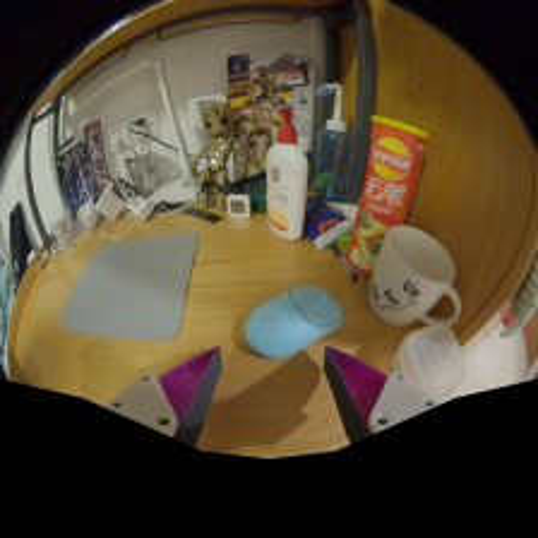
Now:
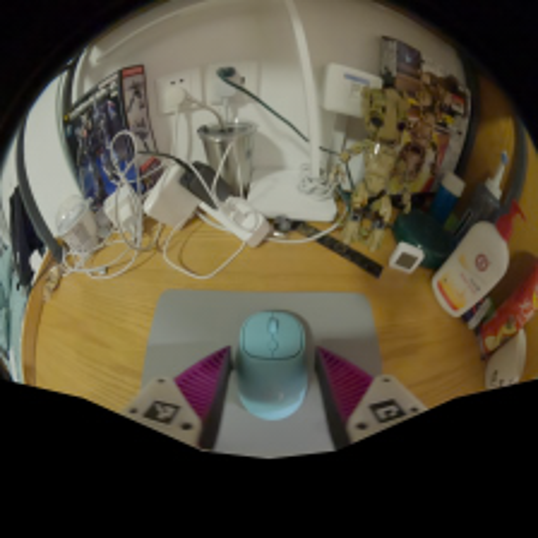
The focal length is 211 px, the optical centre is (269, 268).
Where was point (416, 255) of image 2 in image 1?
[242, 200]
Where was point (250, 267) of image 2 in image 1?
[139, 230]
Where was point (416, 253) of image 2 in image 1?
[242, 198]
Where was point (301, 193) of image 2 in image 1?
[181, 187]
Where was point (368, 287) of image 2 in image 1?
[204, 228]
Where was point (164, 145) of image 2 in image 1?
[113, 173]
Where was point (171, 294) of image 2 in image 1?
[100, 248]
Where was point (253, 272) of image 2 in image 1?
[140, 231]
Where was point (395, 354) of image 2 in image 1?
[207, 262]
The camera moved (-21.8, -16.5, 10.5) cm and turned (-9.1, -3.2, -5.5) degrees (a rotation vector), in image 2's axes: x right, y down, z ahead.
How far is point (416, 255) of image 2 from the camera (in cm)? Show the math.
In image 1: (242, 200)
Lens distortion: too large to triangulate
Depth by eye ≈ 24.0 cm
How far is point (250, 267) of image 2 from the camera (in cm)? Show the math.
In image 1: (139, 230)
Lens distortion: too large to triangulate
Depth by eye ≈ 26.8 cm
